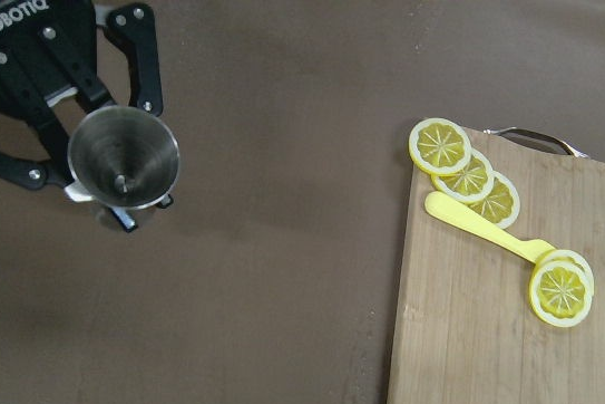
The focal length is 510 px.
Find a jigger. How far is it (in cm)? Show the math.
Position in the image: (122, 157)
Edges: (124, 106), (124, 208)
Span in pixels = 208 - 106 = 102 px
True span ~ 4.7 cm
Distance = focal length * true span / span in pixels = 510 * 4.7 / 102 = 23.5 cm
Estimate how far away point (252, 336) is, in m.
0.411
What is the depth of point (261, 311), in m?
0.417
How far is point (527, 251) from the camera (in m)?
0.454
